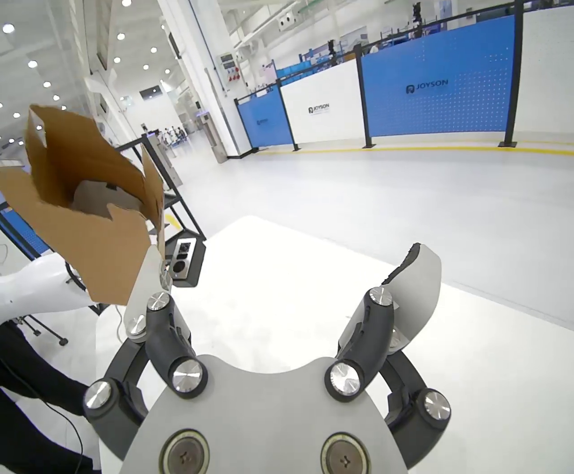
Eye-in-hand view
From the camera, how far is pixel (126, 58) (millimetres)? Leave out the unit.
4629
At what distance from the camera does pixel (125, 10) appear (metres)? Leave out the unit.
3.715
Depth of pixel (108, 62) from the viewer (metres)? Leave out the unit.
4.404
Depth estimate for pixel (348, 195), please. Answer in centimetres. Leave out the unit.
199.2
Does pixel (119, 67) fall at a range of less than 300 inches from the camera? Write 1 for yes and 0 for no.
1
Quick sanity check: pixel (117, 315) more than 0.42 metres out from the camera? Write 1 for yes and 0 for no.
1
